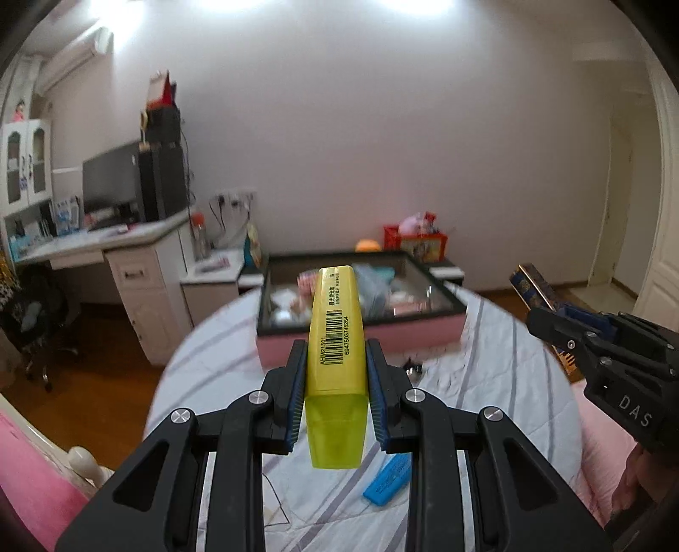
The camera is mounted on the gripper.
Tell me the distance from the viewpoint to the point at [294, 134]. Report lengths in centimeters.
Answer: approx. 124.3 cm
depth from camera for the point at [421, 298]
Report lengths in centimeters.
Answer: approx. 44.7 cm
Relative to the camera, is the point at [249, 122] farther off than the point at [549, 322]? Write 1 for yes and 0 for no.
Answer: 1
